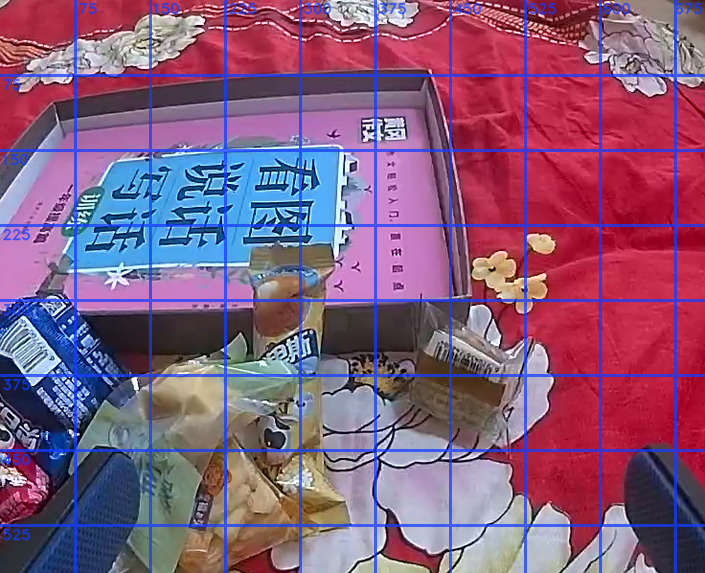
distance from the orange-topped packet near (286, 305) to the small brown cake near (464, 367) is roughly 71 millimeters
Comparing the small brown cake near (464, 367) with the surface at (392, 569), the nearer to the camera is the surface at (392, 569).
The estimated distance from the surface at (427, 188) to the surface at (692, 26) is 475 millimeters.
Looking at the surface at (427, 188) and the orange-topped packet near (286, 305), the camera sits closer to the orange-topped packet near (286, 305).
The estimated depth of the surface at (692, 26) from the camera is 556 millimeters.
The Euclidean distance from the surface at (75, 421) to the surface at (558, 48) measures 473 millimeters.
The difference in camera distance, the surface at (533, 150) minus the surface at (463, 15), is -142 millimeters.
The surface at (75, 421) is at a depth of 216 millimeters.
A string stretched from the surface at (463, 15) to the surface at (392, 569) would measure 482 millimeters.
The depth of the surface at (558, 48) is 472 millimeters.
